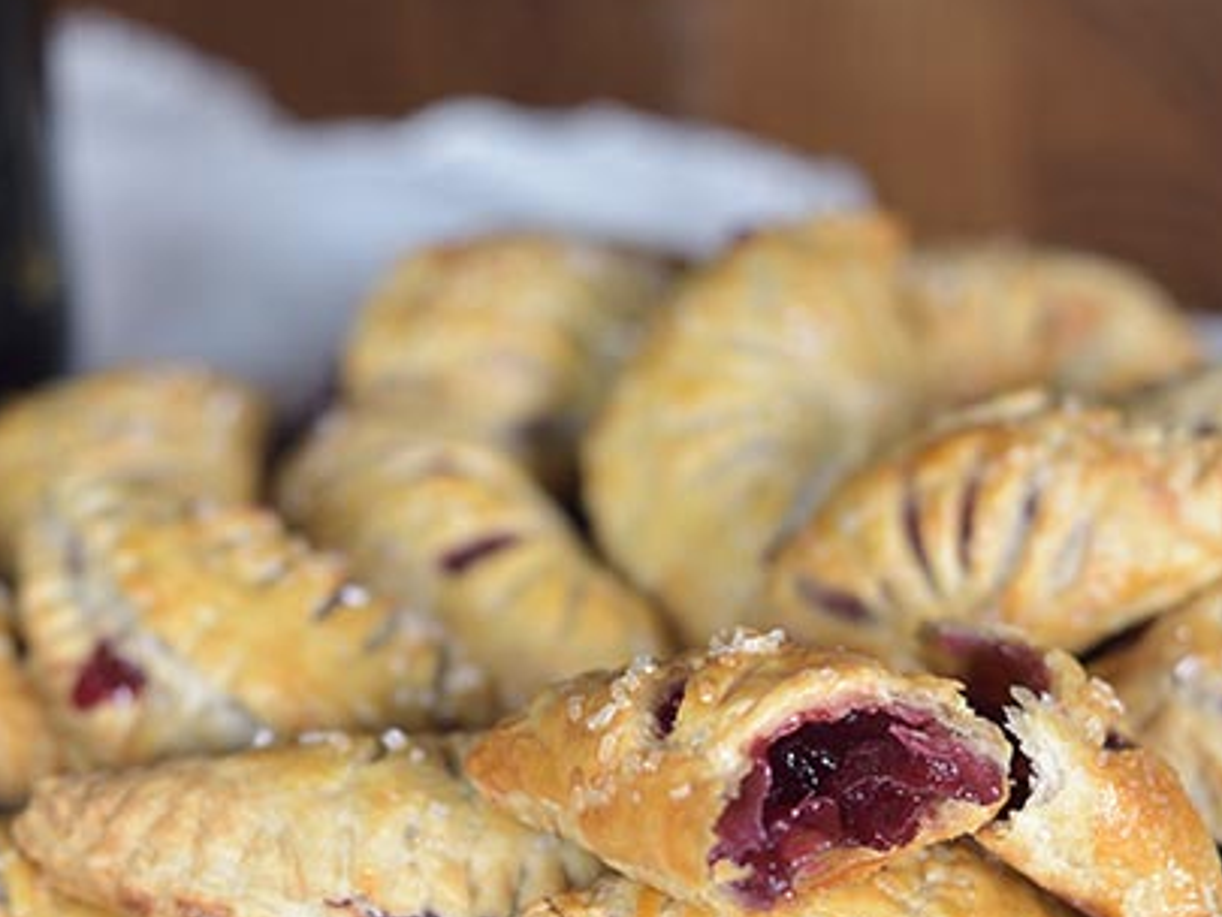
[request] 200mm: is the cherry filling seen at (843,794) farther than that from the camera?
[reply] yes
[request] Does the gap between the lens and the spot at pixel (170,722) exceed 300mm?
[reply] yes
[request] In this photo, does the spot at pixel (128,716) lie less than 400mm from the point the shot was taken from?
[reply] no
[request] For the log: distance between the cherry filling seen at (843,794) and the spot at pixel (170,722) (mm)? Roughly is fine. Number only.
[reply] 114
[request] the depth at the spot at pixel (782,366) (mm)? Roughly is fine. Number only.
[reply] 614
